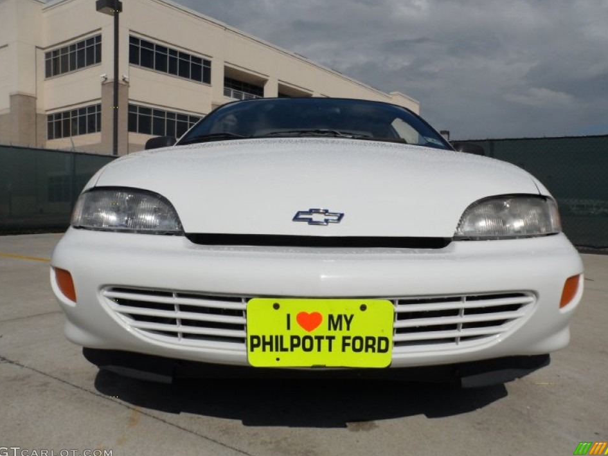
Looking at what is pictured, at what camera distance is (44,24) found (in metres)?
25.1

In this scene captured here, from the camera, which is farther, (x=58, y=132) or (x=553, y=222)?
(x=58, y=132)

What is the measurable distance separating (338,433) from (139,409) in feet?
2.35

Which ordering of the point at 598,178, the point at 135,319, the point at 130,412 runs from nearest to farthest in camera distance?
the point at 135,319, the point at 130,412, the point at 598,178

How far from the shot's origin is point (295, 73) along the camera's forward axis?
105 feet

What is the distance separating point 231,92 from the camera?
93.8ft

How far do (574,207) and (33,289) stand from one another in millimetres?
7014

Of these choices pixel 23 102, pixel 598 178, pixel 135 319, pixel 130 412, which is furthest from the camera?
pixel 23 102

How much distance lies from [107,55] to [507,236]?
2422 centimetres

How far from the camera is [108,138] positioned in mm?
22854

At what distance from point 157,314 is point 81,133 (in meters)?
25.8

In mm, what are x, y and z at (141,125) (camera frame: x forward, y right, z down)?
(23407, -8043, -5083)

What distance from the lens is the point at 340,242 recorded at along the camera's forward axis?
4.60ft

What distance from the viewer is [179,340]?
1.37 meters

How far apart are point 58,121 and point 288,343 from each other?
27.9 meters

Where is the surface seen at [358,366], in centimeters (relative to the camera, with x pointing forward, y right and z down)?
(130, 15, 38)

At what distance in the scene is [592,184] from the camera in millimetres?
6831

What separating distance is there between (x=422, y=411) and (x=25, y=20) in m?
29.4

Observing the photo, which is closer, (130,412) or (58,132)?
(130,412)

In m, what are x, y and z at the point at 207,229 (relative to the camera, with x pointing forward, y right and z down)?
(1.43, -0.29, 0.01)

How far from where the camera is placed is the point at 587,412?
1.74 metres

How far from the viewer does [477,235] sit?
147cm
